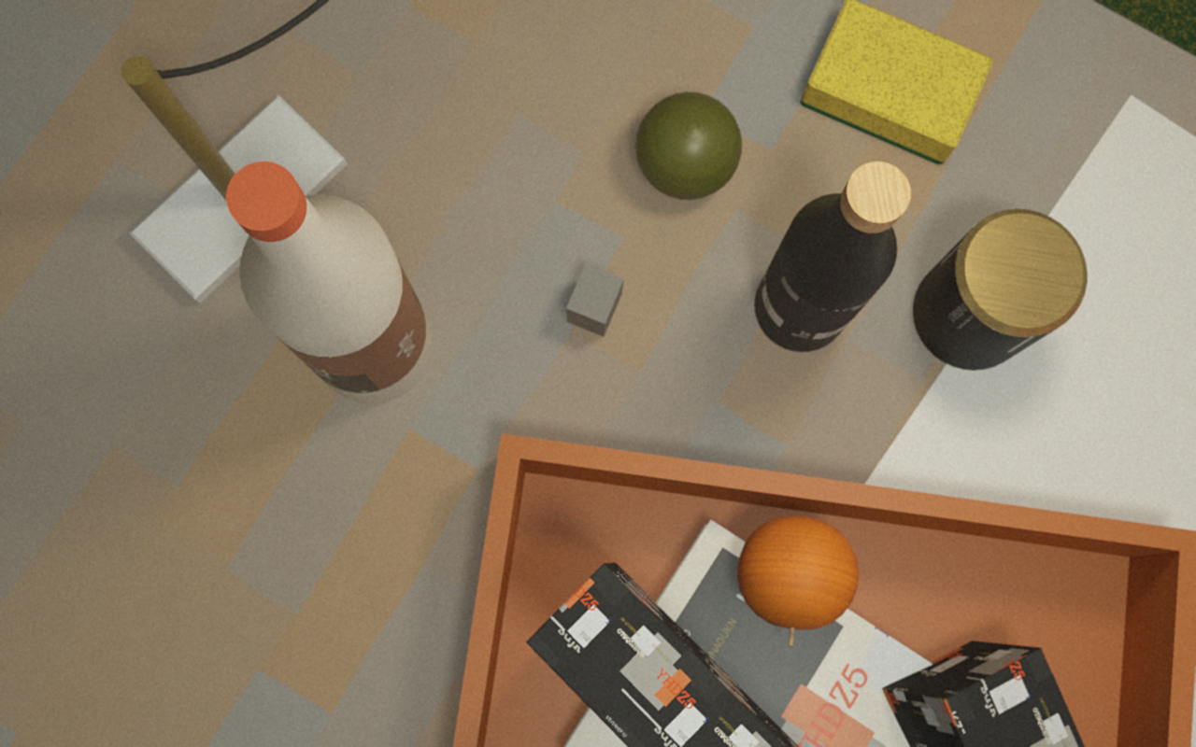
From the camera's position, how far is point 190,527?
32.89 inches

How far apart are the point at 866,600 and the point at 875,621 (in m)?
0.013

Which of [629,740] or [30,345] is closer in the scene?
[629,740]

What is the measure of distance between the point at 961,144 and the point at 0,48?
0.633m

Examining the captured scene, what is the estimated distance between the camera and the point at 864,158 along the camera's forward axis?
884 millimetres

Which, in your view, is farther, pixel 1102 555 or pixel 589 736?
pixel 1102 555

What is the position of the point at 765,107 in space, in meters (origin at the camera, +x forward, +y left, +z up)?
(0.889, -0.110, 0.174)

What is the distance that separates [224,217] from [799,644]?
441mm

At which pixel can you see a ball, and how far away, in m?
(689,146), 0.816 m

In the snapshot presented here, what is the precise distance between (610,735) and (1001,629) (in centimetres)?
24.8

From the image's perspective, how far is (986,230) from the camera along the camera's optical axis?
29.94 inches

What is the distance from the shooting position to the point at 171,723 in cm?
81.4

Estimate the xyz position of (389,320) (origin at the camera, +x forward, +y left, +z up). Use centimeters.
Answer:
(70.2, 10.8, 2.7)

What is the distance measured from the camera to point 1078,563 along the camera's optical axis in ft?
2.735

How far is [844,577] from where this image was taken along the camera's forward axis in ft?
2.419

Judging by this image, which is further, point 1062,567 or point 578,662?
point 1062,567

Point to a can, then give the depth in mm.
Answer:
[1000, 289], 754 mm

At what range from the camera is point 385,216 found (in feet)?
2.864

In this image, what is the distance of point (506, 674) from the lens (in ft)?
2.683
